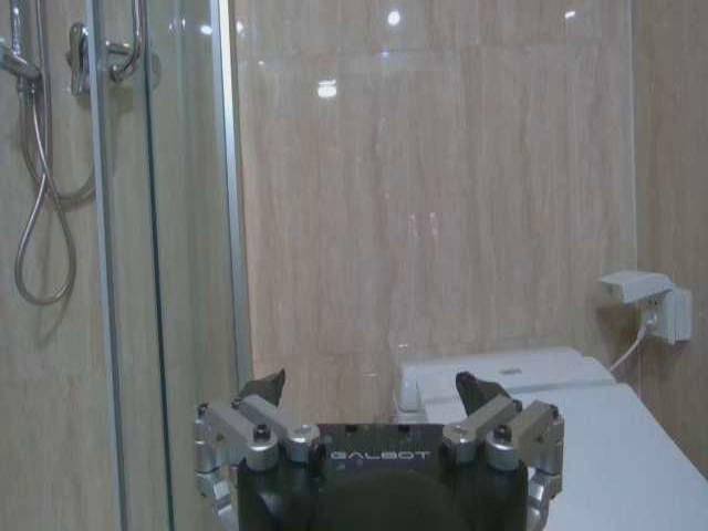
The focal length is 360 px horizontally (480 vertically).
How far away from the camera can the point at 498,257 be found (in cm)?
94.9

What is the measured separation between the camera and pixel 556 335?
3.123 ft

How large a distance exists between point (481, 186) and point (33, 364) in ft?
3.872

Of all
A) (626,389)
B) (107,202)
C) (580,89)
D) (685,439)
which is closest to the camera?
(107,202)

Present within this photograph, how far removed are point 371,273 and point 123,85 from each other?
593mm

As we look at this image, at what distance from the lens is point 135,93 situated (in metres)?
0.523

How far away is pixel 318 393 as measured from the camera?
2.941 feet

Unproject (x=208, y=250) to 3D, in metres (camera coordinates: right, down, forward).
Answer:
(-0.313, -0.029, 0.766)

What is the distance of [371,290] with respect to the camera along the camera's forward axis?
92.0 cm

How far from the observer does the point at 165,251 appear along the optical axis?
54.9cm

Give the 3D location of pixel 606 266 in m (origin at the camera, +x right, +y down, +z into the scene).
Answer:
(0.683, -0.005, 0.953)

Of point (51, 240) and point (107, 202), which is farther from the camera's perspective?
point (51, 240)

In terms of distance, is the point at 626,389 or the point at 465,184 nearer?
the point at 626,389

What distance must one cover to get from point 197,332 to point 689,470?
83.6 centimetres

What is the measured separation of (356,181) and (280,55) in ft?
1.029

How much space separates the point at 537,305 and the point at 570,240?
0.162m

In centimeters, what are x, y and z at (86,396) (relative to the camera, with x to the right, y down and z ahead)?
(-66.5, 23.9, 88.7)

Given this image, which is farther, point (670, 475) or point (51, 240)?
point (51, 240)

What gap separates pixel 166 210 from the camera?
56.9 cm

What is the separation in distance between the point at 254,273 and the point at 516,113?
76.3 cm

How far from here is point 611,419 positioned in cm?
60.9

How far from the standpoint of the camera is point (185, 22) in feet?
2.285

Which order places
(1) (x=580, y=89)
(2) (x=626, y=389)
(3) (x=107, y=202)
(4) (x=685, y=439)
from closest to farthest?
(3) (x=107, y=202) < (2) (x=626, y=389) < (4) (x=685, y=439) < (1) (x=580, y=89)
